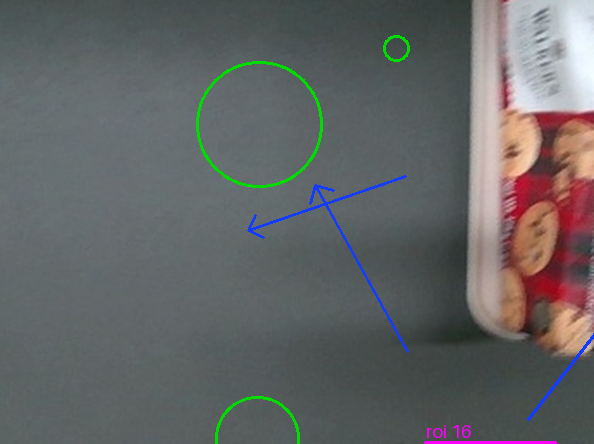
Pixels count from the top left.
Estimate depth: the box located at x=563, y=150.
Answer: The estimated depth of the box located at x=563, y=150 from the camera is 44.5 cm.
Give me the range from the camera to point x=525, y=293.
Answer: The camera sees point x=525, y=293 at a depth of 46.8 cm.
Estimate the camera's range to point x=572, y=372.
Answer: Looking through the camera, point x=572, y=372 is about 50.4 cm away.
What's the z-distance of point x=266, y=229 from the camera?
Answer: Measured from the camera, point x=266, y=229 is 48.2 cm away.
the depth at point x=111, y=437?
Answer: Measured from the camera, point x=111, y=437 is 50.2 cm away.
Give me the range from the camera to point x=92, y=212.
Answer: In camera coordinates, point x=92, y=212 has a depth of 47.7 cm.
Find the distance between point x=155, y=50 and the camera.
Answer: From the lens, point x=155, y=50 is about 46.2 cm away.
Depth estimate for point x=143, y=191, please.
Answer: Point x=143, y=191 sits 47.6 cm from the camera.
